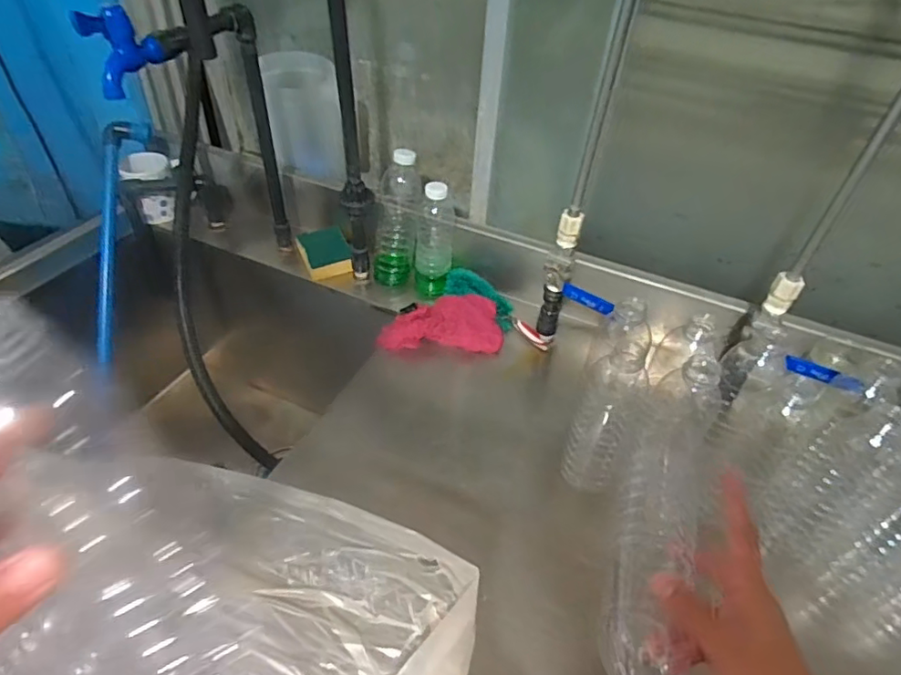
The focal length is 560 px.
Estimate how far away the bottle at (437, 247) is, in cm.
83.4
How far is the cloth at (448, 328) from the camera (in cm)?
78.7
